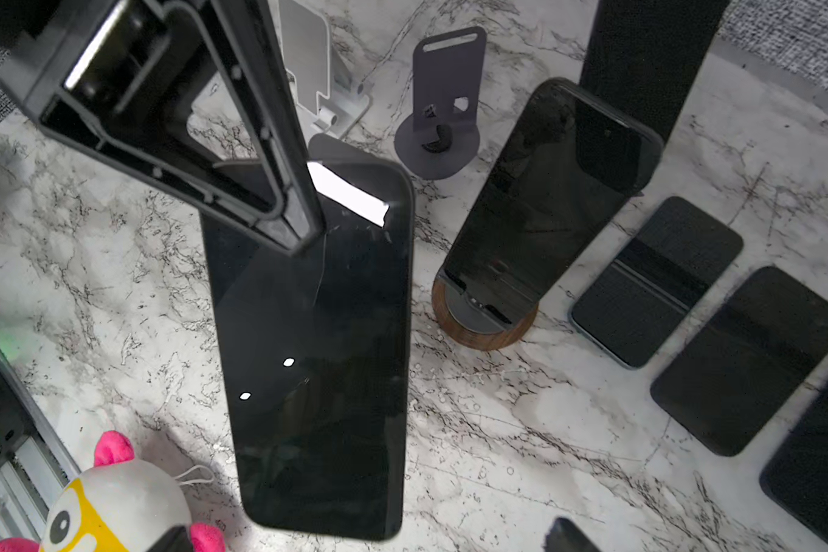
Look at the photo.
**Question:** To slide the black phone at pixel (579, 156) away from the centre of the photo, which side of it should I push, left or right?
**Answer:** Left.

**Question:** From the camera's perspective, should a hand pushing the black phone at pixel (579, 156) sideways toward the gripper start on its right or left side?
**Answer:** Right.

